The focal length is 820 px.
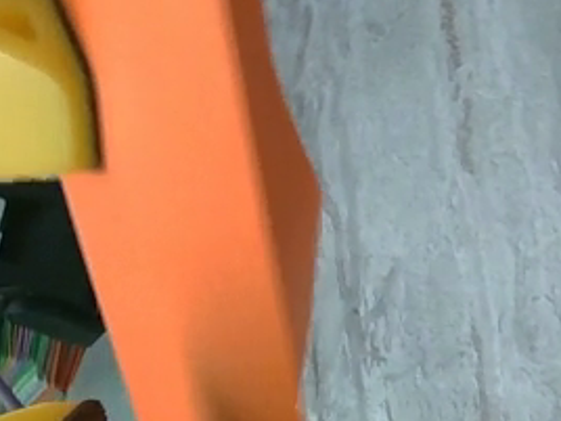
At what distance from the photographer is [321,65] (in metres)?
0.496

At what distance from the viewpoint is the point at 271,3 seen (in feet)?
2.110

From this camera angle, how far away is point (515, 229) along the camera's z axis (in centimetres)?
27.4

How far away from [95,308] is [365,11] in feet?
0.763

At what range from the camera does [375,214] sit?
1.237ft

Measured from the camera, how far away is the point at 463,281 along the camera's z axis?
0.297m

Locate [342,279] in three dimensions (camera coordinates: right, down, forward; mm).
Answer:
(30, 32, 395)

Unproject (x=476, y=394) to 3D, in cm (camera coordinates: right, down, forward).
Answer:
(6.5, 6.1, 27.4)

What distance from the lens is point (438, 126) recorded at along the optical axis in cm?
34.1

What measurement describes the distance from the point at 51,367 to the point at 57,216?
0.544 meters

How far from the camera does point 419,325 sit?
31.9 centimetres

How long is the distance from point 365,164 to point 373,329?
3.44 inches

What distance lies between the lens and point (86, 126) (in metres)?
0.106

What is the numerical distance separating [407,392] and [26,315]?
25.6 cm

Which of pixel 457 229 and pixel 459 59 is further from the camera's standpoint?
pixel 459 59

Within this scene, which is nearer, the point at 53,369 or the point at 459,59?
the point at 459,59
